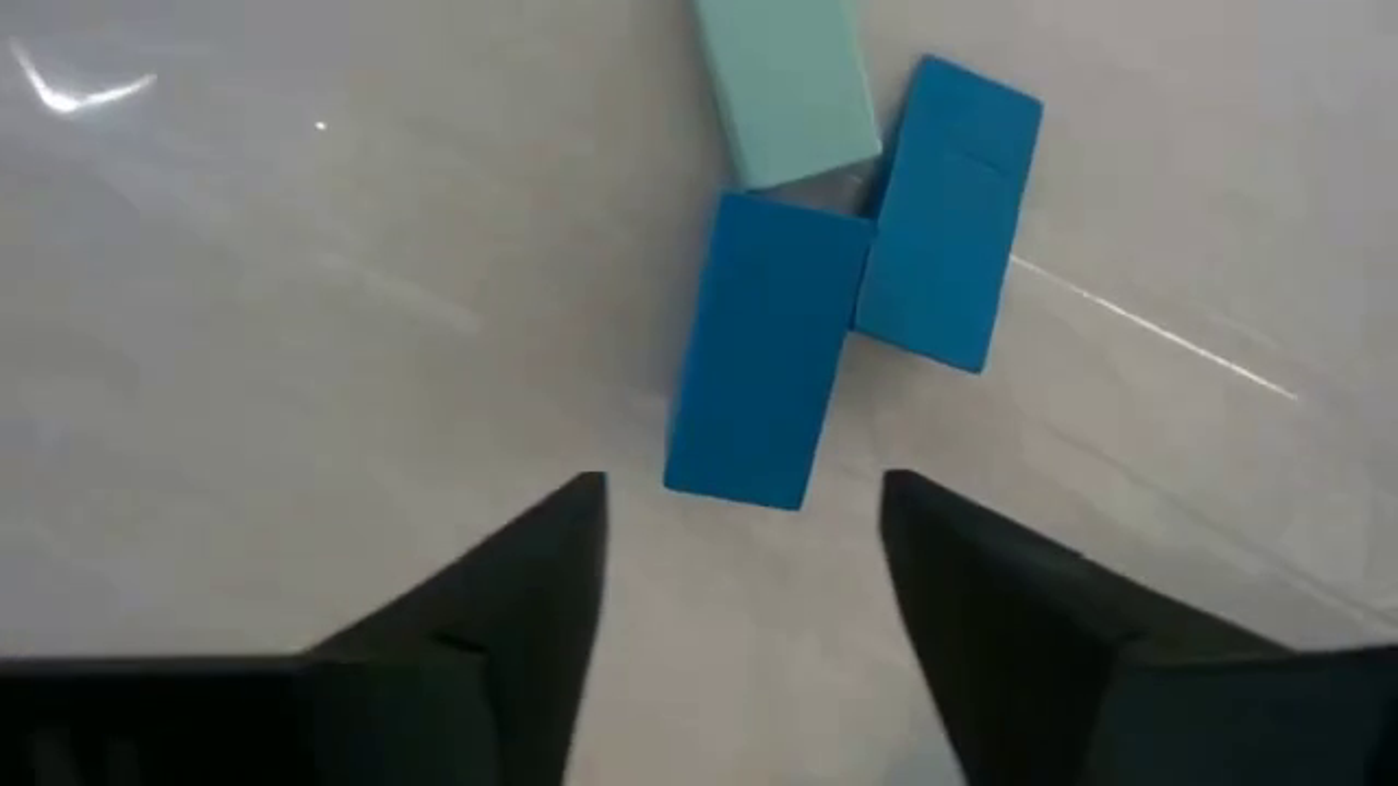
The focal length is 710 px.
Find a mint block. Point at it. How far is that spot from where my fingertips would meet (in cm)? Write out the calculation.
Where the fingertips would meet: pixel (764, 507), depth ~ 10.9 cm
Mint block: pixel (789, 88), depth ~ 14.7 cm
Ahead = object depth - fingertip depth = 14.7 - 10.9 = 3.8 cm
Right of the fingertips ~ 0.9 cm
Down from the fingertips ~ -8.0 cm
Straight-line distance = sqrt(ahead**2 + right**2 + down**2) = sqrt(3.8**2 + 0.9**2 + (-8.0)**2) = 8.9 cm
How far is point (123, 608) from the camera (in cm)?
18.5
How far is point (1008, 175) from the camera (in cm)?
14.7
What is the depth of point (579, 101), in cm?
15.7
